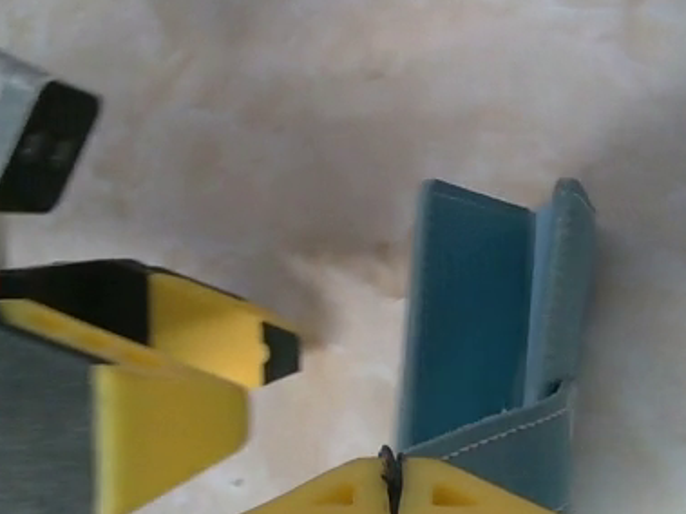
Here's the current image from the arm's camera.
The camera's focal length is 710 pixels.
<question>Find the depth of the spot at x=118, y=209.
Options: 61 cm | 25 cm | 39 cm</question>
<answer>39 cm</answer>
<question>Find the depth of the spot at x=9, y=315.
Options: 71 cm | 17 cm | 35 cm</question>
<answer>17 cm</answer>
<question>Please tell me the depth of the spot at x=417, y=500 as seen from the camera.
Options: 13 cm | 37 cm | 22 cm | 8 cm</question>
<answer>8 cm</answer>
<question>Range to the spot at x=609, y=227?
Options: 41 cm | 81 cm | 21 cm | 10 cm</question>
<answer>21 cm</answer>
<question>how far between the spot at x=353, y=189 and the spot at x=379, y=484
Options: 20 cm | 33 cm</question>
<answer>20 cm</answer>
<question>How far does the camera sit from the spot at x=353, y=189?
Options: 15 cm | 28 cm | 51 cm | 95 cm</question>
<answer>28 cm</answer>
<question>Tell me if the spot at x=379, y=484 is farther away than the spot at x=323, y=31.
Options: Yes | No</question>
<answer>No</answer>
